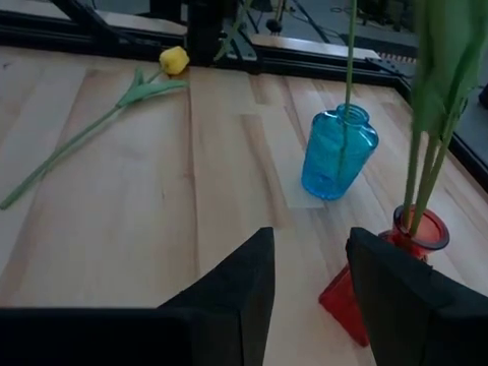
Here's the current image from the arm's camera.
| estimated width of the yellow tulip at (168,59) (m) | 0.043 |
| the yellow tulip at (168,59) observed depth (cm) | 46.8 |
